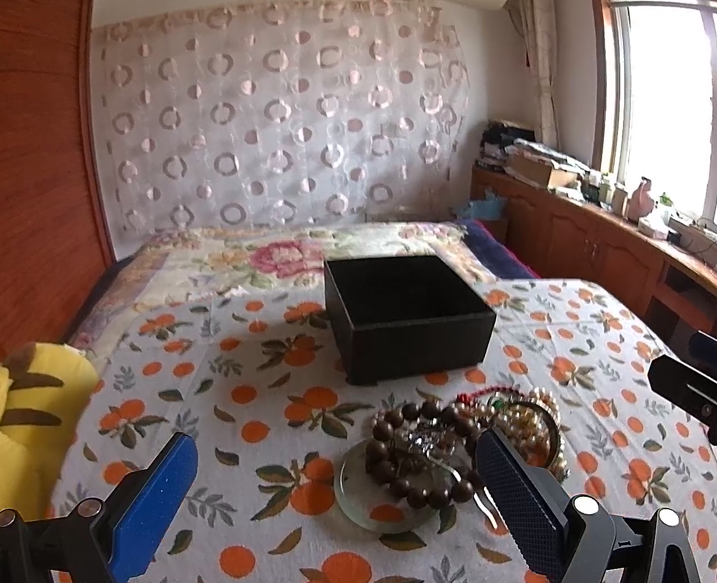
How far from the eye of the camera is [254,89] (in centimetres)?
171.9

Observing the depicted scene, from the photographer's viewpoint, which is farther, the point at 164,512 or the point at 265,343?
the point at 265,343

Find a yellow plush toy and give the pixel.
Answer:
[17, 437]

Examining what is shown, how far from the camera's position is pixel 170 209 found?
1909 millimetres

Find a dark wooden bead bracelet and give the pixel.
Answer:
(414, 460)

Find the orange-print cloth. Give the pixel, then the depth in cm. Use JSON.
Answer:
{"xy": [282, 573], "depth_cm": 13.9}

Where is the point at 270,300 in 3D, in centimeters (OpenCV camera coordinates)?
(-10.1, 0.9, 39.3)

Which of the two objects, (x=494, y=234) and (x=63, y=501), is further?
(x=494, y=234)

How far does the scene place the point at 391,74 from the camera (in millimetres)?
1827

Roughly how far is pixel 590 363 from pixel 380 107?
2.02 meters

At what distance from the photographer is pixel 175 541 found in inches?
5.70

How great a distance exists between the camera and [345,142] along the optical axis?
1999 mm

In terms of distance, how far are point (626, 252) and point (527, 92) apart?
4.613 feet

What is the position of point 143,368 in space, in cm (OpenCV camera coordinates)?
(-20.6, 6.9, 28.1)

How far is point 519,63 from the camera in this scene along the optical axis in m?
1.89

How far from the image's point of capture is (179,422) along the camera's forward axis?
230 mm

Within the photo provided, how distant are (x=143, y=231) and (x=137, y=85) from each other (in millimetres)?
968

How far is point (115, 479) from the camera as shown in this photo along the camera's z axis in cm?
17.4

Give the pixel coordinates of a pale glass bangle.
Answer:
(361, 508)

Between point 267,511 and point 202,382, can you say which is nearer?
point 267,511

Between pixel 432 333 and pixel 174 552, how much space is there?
0.24 m
